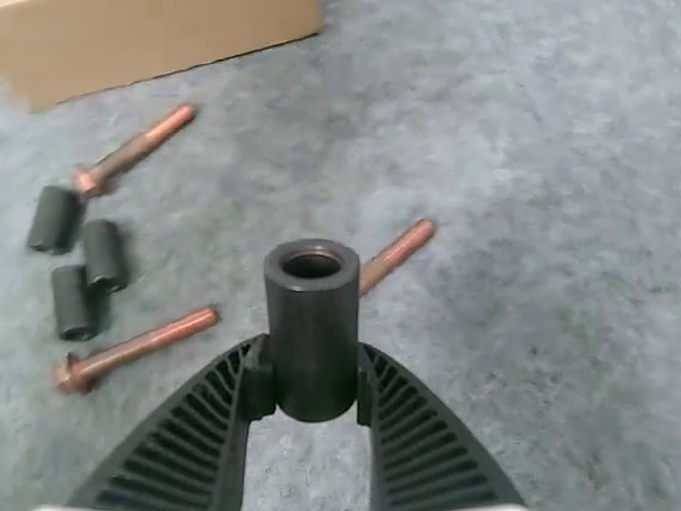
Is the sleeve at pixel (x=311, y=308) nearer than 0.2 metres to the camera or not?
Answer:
yes
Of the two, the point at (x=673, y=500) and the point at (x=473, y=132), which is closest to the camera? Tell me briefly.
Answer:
The nearer one is the point at (x=673, y=500).
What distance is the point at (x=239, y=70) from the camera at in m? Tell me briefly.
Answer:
About 0.304 metres from the camera.
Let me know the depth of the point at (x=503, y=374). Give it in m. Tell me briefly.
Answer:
Around 0.220 metres.
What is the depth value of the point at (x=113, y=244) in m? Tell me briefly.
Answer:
That's 0.260 metres.
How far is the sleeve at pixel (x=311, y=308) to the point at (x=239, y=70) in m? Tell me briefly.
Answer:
It comes to 0.233 metres.
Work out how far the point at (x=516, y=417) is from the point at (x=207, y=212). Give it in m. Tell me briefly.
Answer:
They're about 0.171 metres apart.
